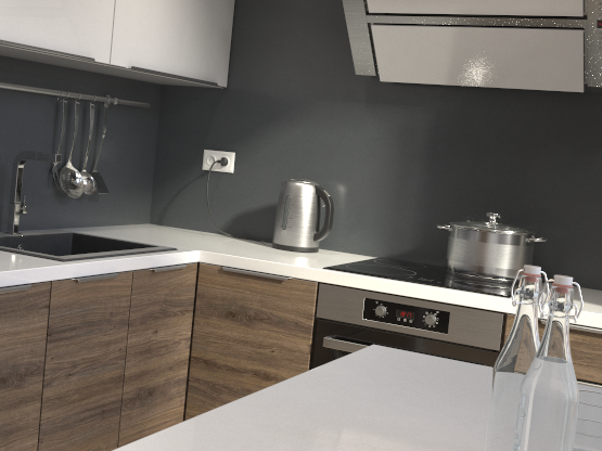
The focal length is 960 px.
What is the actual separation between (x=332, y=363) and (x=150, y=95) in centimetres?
245

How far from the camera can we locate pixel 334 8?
3726mm

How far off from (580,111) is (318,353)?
4.03 ft

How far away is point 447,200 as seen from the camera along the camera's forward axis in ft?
11.7

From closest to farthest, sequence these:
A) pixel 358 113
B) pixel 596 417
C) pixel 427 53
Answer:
pixel 596 417 → pixel 427 53 → pixel 358 113

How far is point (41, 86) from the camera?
3344mm

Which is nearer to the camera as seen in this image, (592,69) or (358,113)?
(592,69)

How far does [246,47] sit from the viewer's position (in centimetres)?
389

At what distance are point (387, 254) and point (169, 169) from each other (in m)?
1.02

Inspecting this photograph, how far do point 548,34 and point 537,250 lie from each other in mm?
753

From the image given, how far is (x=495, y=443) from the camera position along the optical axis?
1.20m

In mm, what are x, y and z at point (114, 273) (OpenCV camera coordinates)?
(-560, 145, 2854)

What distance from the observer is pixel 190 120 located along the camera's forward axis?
158 inches

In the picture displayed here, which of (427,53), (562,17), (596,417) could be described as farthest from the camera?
(427,53)

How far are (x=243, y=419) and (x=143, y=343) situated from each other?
1764 mm

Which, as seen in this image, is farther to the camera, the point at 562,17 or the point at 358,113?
the point at 358,113

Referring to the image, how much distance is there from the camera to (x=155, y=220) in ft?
13.4

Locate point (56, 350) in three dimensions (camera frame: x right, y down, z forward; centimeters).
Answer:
(-68, 35, 265)

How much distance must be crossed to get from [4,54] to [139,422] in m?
1.28

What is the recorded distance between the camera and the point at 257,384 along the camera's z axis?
128 inches

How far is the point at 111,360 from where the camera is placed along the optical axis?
290cm

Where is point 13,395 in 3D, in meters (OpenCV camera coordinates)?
(-0.76, 0.45, 2.50)

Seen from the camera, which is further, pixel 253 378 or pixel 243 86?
pixel 243 86
